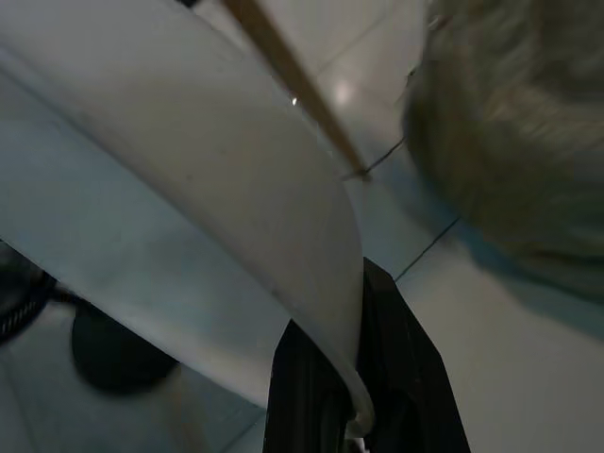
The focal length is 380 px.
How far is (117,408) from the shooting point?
814mm

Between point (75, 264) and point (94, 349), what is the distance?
30.56 inches

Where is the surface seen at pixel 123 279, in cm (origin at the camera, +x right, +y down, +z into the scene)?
(-8.6, 2.8, 18.2)

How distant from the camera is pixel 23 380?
0.858 meters

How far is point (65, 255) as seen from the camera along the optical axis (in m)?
0.183

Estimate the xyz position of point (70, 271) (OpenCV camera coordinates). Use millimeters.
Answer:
(-114, 24, 186)

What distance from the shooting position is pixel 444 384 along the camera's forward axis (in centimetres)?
6.6

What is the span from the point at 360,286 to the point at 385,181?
2.484 feet

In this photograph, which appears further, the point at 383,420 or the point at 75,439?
the point at 75,439

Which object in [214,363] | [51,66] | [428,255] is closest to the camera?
[51,66]

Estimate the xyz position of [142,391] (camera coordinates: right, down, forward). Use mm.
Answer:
(-345, 364, 815)

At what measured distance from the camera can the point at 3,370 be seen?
873 mm

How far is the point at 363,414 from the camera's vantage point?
67 mm

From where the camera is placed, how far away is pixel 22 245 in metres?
0.185

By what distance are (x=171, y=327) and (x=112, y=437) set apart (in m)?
0.816

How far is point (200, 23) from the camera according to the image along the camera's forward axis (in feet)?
0.225

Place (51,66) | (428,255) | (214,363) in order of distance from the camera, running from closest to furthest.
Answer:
1. (51,66)
2. (214,363)
3. (428,255)

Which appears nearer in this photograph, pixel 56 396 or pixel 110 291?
pixel 110 291

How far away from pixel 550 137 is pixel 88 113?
432 millimetres

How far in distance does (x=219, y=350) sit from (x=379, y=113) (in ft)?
2.576

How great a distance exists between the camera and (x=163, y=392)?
808 millimetres

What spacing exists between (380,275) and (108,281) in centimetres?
15.0
